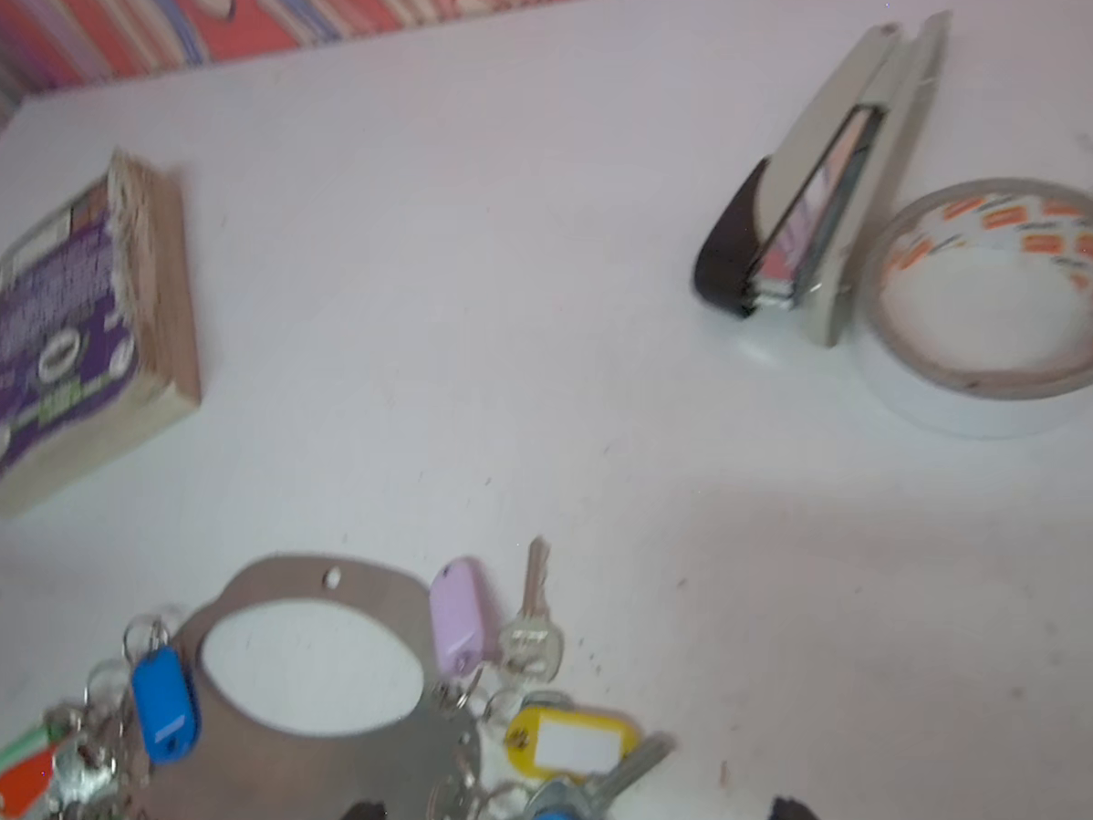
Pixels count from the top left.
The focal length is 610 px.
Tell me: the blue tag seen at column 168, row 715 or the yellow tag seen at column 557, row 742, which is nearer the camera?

The yellow tag.

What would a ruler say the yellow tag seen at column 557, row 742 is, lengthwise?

Approximately 44 millimetres.

